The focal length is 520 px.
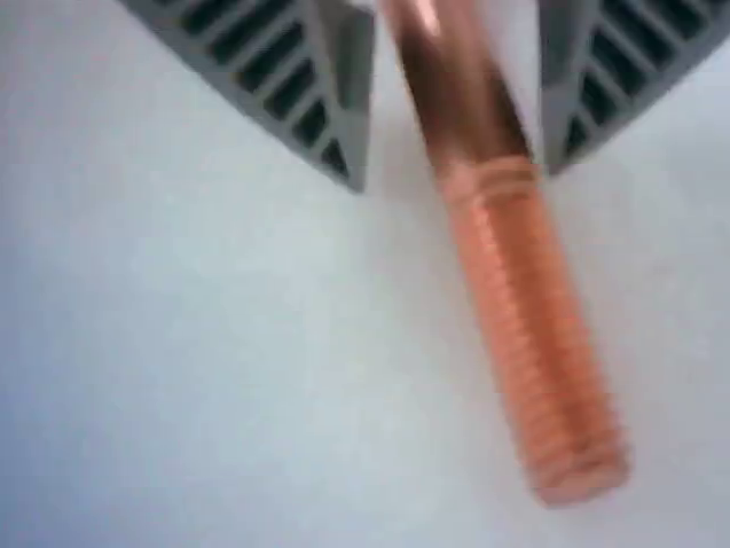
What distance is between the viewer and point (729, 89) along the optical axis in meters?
0.101

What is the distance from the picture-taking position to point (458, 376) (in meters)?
0.138

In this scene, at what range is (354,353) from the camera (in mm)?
135

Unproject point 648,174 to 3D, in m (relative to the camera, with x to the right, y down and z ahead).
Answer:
(0.059, -0.021, 0.109)

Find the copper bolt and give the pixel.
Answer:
(515, 331)

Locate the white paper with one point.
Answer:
(172, 400)

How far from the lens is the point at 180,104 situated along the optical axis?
11.1 centimetres

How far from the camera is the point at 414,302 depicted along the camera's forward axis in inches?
4.98

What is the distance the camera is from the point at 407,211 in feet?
0.379

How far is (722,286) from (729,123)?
0.125ft

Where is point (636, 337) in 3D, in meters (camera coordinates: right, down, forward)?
(0.066, 0.015, 0.130)

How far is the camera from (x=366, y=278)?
0.124 metres

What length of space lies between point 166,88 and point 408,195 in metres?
0.056

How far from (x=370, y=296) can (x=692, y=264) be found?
0.073 metres

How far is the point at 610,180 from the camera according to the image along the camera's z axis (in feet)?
0.363
